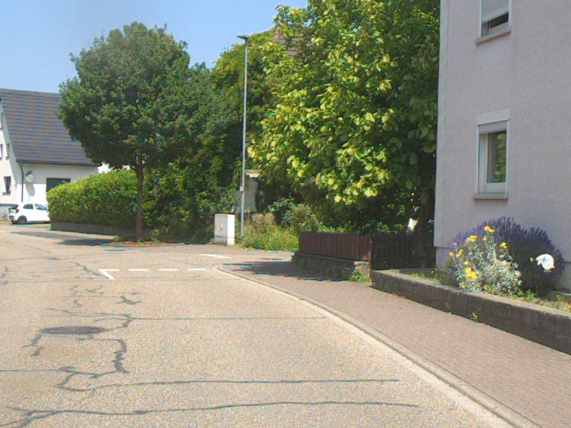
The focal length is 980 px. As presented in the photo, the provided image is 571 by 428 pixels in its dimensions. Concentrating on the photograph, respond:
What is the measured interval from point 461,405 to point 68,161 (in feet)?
225

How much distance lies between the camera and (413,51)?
77.6 feet

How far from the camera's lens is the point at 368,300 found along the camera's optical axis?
16.6 m

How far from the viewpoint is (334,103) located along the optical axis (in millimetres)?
20962

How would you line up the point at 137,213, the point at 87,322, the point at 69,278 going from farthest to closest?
the point at 137,213 > the point at 69,278 > the point at 87,322

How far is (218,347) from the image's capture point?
11184 millimetres

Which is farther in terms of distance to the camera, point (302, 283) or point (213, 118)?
point (213, 118)

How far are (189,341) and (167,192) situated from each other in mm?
33627

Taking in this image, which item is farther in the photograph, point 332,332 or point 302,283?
point 302,283

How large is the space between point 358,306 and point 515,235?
270 centimetres

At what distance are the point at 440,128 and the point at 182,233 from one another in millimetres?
26244

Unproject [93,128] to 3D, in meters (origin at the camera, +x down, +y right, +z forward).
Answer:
(-3.07, -7.30, 37.27)

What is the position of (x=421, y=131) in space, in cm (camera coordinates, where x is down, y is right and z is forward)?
(-156, 271, 1974)

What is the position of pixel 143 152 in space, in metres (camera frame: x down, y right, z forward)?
(-2.16, -5.26, 36.40)

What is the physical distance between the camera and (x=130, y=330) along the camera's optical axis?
1267 cm

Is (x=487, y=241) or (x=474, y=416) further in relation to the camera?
(x=487, y=241)

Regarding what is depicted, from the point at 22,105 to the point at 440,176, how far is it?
6251cm

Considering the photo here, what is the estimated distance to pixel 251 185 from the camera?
43321mm

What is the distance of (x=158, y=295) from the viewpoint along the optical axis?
18.2 metres

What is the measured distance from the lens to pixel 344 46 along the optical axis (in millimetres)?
21526

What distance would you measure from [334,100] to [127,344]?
1043 centimetres

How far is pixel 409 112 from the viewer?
20.5 metres

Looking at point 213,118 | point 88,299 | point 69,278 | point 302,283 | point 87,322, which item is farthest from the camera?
point 213,118
